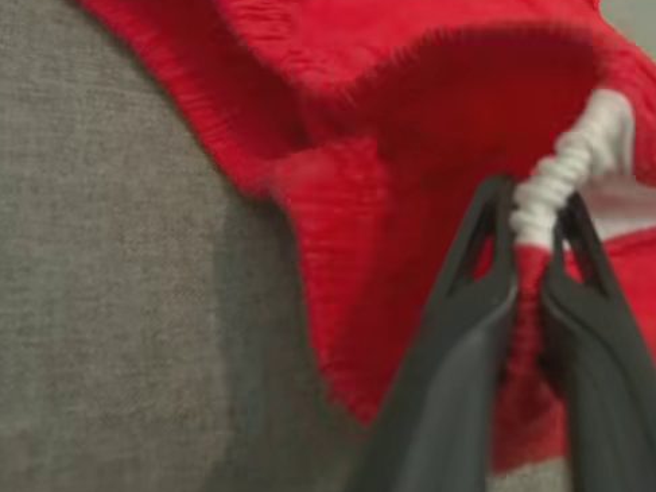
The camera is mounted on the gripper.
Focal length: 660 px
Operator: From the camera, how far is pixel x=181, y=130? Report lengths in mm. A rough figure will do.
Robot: 143 millimeters
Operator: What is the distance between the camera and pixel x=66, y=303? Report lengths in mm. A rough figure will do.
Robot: 118 millimeters
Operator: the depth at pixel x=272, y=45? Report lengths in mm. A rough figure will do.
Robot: 137 millimeters
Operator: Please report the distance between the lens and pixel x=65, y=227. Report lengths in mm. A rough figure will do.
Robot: 124 millimeters
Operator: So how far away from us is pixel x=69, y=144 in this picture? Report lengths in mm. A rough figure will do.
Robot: 130 millimeters
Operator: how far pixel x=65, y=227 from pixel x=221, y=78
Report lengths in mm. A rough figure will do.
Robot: 44 millimeters
